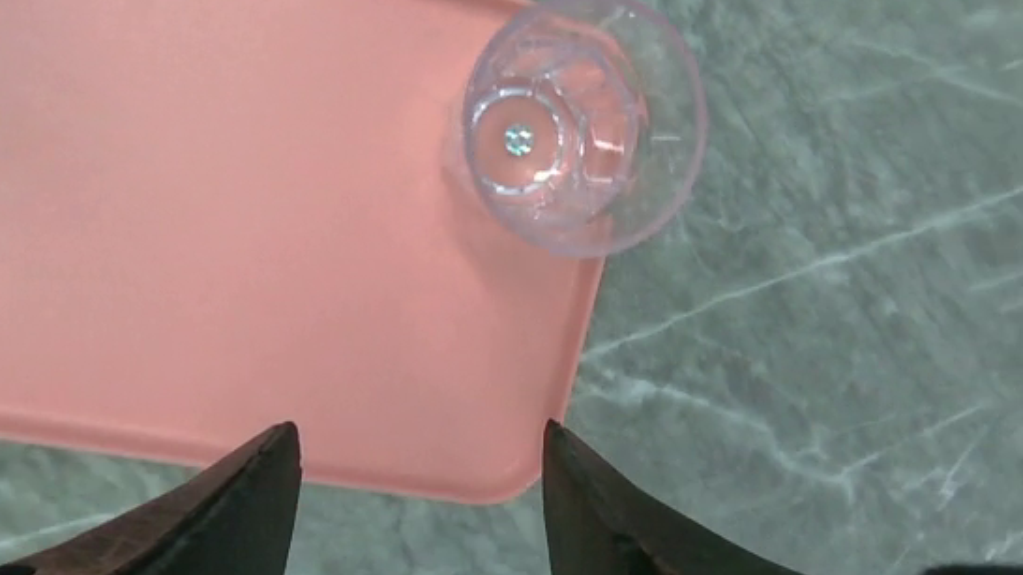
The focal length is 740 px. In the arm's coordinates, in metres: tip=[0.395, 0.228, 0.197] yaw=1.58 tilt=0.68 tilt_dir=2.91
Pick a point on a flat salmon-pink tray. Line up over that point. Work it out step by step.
Flat salmon-pink tray: at (111, 186)
Going straight down, the gripper lands at: (356, 305)
Offset right in the image ≈ -0.099 m
Offset up in the image ≈ 0.052 m
Image right, in the arm's axes = (cos(yaw), sin(yaw)) = (cos(1.58), sin(1.58)) = (-0.009, 1.000)
Image up, in the arm's axes = (-sin(yaw), cos(yaw)) = (-1.000, -0.009)
Move = offset right · image right + offset up · image up = -0.099 · (-0.009, 1.000) + 0.052 · (-1.000, -0.009) = (-0.051, -0.099) m
New position = tip + move = (0.395, 0.228) + (-0.051, -0.099) = (0.344, 0.129) m
Distance to move = √((-0.051)² + (-0.099)²) = 0.111 m
Lined up to begin with (within 0.02 m)? 0.111 ≥ 0.02, so no
